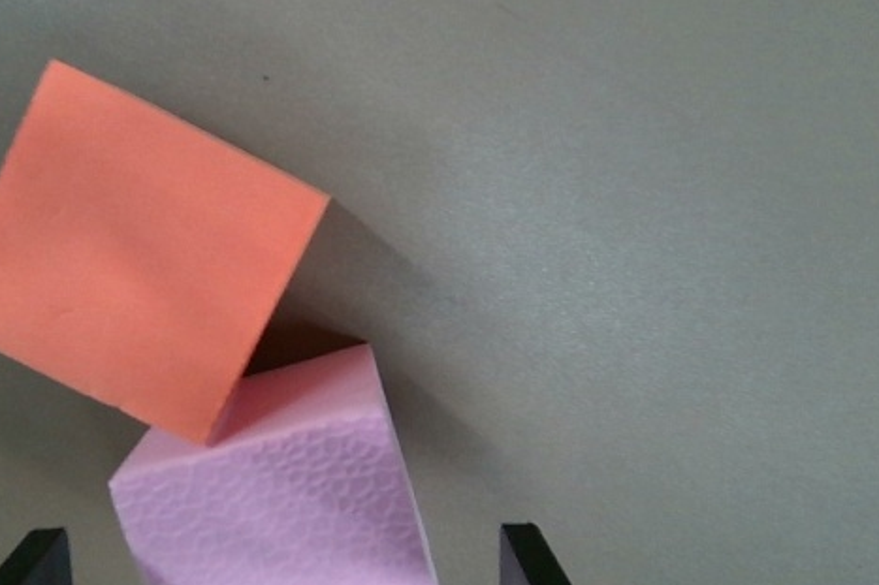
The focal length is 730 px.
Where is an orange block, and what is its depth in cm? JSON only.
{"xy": [136, 247], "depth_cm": 14.6}
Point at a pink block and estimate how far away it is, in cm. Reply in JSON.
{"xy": [279, 544], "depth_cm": 14.7}
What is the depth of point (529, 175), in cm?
20.4
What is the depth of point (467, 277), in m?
0.207
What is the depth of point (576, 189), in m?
0.204
